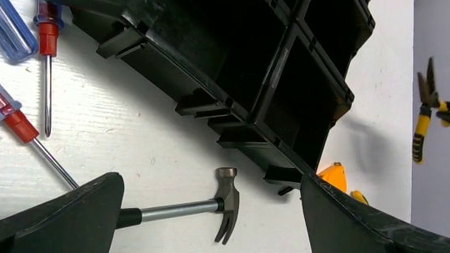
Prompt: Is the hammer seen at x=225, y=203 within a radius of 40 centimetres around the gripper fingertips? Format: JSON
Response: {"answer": true}

